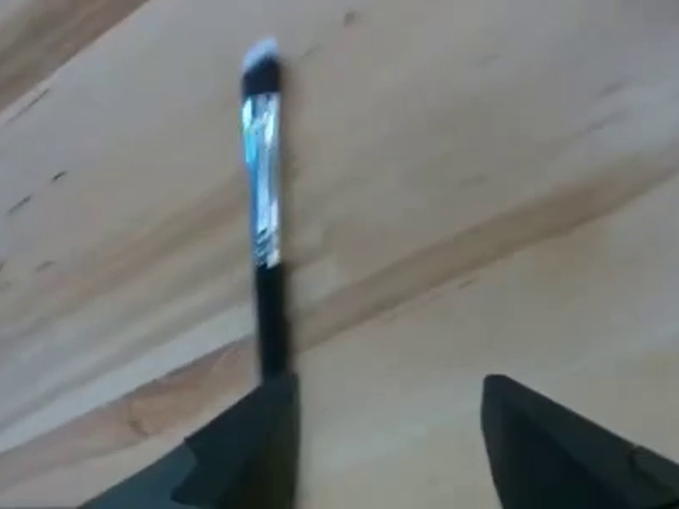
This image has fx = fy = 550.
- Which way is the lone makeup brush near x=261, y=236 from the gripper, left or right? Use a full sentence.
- From the hand's current position, the lone makeup brush near x=261, y=236 is to the left.
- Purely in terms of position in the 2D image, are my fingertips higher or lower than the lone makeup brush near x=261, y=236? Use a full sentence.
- In the 2D image, the fingertips appear lower than the lone makeup brush near x=261, y=236.
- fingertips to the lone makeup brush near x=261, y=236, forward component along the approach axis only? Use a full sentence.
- Ignoring sideways offset, the lone makeup brush near x=261, y=236 is ahead of the fingertips along the gripper's pointing direction by 49 millimetres.
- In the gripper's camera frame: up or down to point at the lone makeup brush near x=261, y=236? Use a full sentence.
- From the wrist cam's viewpoint, getting the tool on the lone makeup brush near x=261, y=236 means going up.
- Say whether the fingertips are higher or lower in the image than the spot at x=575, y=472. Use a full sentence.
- In the image, the fingertips appear higher than the spot at x=575, y=472.
